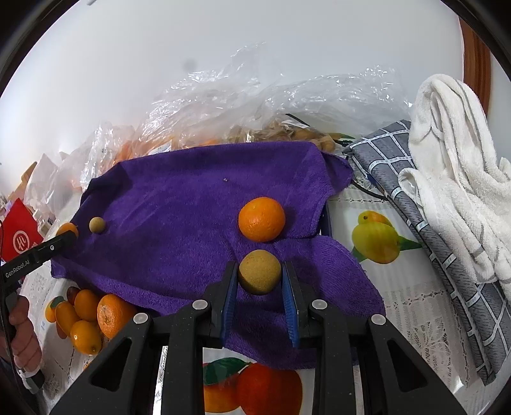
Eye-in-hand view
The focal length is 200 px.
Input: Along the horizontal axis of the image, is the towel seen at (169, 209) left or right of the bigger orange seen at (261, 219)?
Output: left
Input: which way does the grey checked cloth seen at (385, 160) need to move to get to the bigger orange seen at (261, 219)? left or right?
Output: left
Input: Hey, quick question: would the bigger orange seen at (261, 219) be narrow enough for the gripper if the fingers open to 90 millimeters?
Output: Yes.
